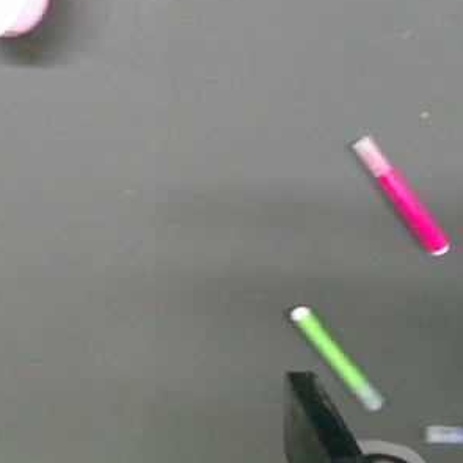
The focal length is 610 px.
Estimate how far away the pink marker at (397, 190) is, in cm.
57.9
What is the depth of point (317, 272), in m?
0.576
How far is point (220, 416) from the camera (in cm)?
61.9
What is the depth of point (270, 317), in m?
0.590
